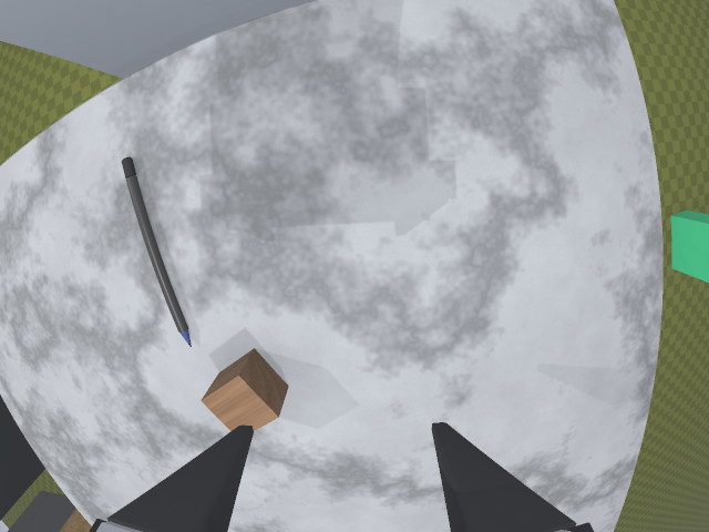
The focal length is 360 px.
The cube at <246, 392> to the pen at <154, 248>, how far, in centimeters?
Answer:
Around 10.7 cm
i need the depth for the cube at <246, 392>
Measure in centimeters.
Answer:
Around 19.8 cm
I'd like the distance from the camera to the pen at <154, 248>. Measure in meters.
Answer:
Around 0.208 m
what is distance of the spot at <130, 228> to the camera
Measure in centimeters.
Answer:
Around 21.1 cm
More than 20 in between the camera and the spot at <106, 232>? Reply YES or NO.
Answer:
NO
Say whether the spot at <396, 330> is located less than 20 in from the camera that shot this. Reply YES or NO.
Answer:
YES
